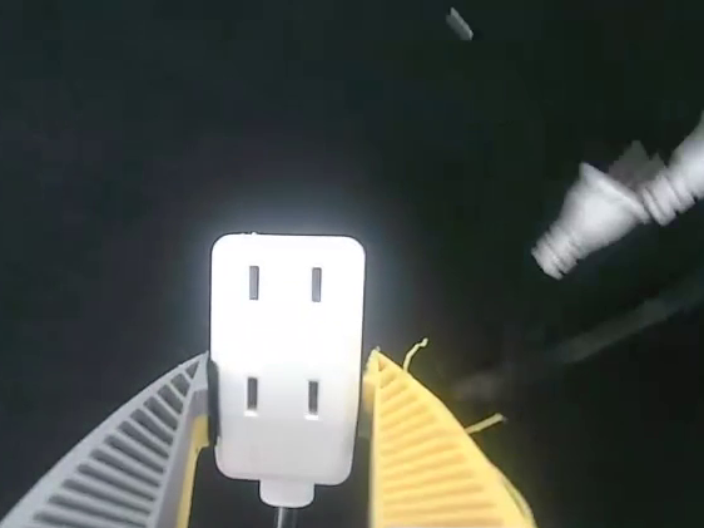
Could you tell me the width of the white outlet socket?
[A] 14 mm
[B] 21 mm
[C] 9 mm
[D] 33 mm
[D]
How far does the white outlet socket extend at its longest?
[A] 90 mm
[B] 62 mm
[B]
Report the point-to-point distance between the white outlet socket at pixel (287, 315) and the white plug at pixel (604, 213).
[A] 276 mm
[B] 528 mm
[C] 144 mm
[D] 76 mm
[C]
